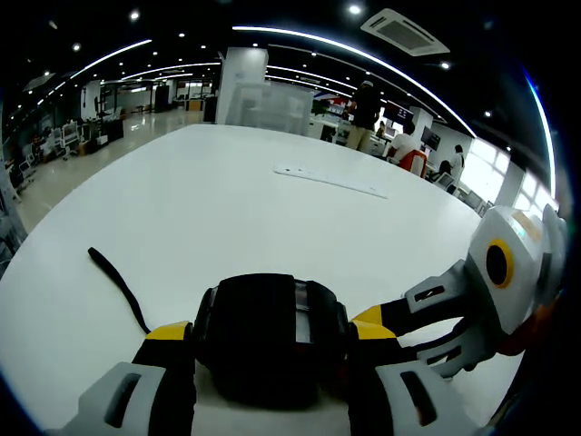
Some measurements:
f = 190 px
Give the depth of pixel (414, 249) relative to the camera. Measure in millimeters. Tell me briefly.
Measured from the camera, pixel (414, 249) is 280 millimeters away.

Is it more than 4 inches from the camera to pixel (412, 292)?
Yes

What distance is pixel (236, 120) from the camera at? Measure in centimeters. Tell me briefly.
The depth of pixel (236, 120) is 96 centimeters.

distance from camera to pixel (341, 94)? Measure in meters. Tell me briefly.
Measured from the camera, pixel (341, 94) is 4.92 meters away.

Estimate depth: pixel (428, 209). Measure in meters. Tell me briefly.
In this image, the depth of pixel (428, 209) is roughly 0.47 meters.

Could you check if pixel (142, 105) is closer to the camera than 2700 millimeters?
No

